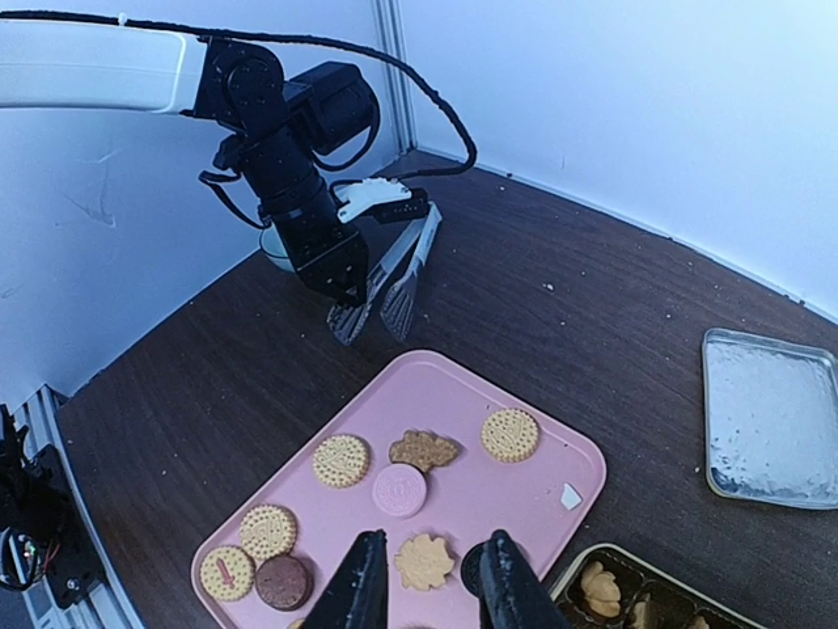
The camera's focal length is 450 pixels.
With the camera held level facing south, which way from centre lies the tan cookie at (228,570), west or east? East
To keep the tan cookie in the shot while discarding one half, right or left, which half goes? Right
